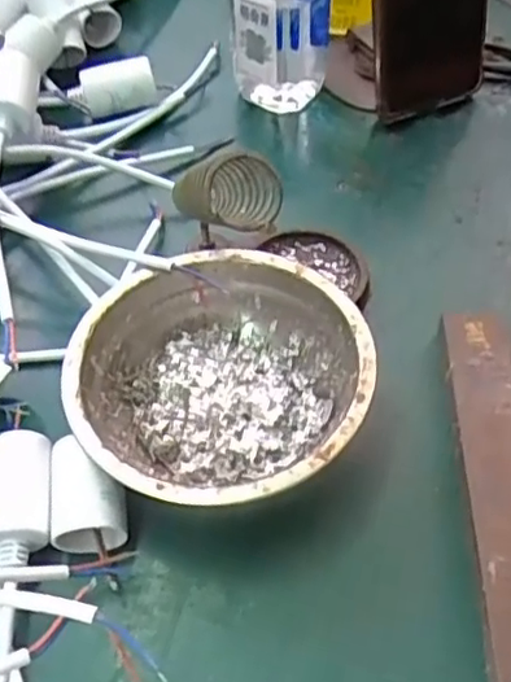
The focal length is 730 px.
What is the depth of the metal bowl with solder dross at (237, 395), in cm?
32.6
